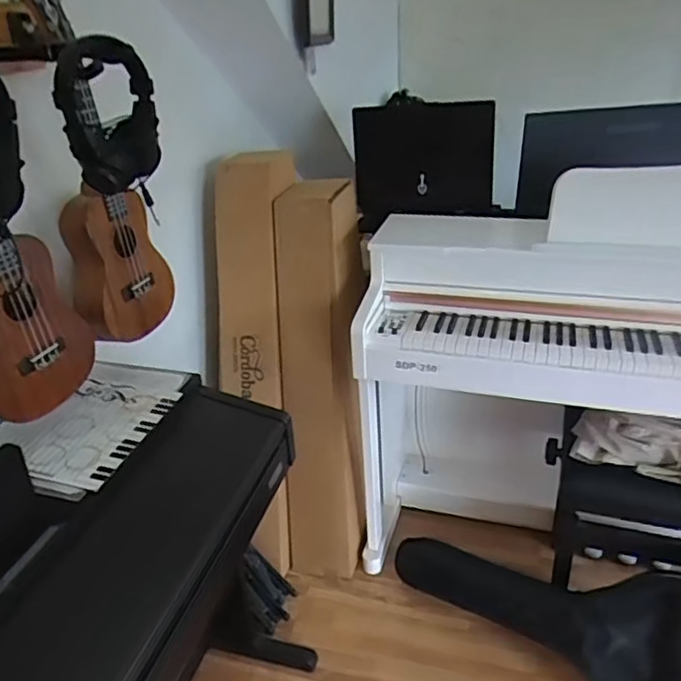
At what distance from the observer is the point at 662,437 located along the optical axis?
4.021ft

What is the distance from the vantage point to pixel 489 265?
138.1 centimetres

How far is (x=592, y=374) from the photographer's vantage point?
47.81 inches

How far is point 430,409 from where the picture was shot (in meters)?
1.725

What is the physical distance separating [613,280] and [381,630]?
1.008m

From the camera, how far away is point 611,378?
1.198 meters

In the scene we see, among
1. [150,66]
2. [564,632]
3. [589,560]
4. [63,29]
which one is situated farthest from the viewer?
[150,66]

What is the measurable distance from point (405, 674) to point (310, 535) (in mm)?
415

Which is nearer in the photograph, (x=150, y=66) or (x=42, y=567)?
(x=42, y=567)

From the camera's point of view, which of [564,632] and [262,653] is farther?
[262,653]

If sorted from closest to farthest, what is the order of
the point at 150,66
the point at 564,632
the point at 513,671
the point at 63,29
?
the point at 63,29 → the point at 564,632 → the point at 513,671 → the point at 150,66

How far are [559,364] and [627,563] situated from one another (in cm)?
65.4

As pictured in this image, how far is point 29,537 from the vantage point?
82.0cm

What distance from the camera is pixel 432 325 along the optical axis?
1.418 meters

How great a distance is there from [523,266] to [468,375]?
282 mm

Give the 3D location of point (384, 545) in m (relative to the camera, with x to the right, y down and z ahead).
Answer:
(0.122, 0.573, 1.706)

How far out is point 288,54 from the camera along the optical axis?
155.4 cm

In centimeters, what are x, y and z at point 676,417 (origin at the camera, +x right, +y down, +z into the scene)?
(65.7, 15.1, 119.6)

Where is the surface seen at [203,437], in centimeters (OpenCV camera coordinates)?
(-23.6, 16.6, 104.9)

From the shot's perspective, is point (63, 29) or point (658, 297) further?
point (658, 297)

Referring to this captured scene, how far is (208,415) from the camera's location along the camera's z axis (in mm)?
1087

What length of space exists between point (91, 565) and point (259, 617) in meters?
0.779

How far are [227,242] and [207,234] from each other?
7.3 cm
